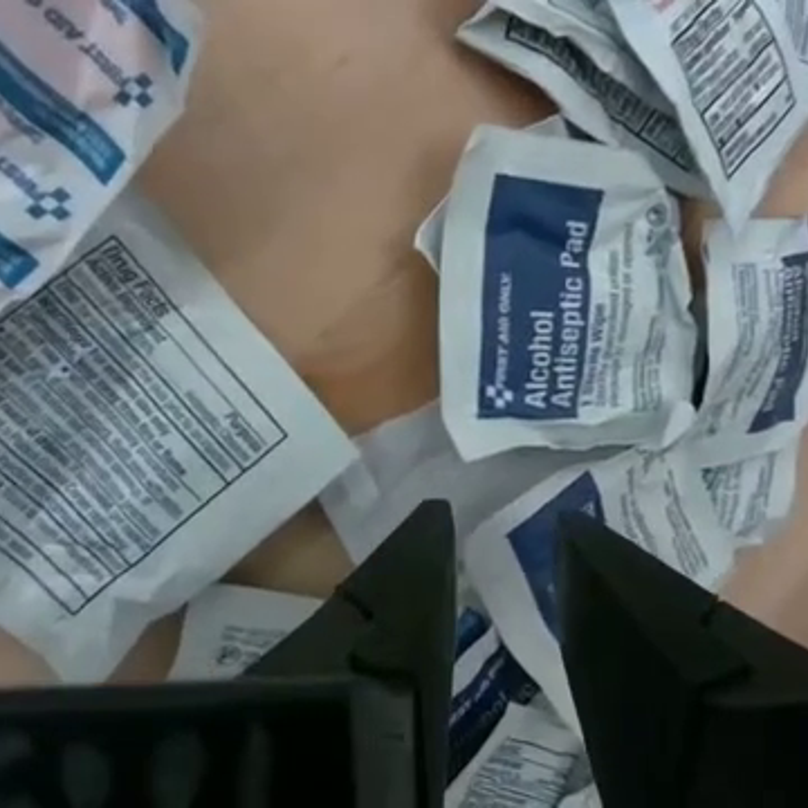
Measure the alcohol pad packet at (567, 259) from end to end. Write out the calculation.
Physical size ≈ 4.9 cm
Opposite edges: (567, 140), (567, 447)
Size in pixels = 447 - 140 = 307 px
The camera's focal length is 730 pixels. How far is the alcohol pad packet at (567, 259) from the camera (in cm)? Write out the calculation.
Distance = focal length · physical size / size in pixels = 730 · 4.9 / 307 = 11.7 cm
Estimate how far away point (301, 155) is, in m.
0.10
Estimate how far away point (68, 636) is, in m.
0.10
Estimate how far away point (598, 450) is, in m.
0.13
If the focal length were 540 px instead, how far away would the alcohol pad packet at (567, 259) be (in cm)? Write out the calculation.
Distance = focal length · physical size / size in pixels = 540 · 4.9 / 307 = 8.6 cm
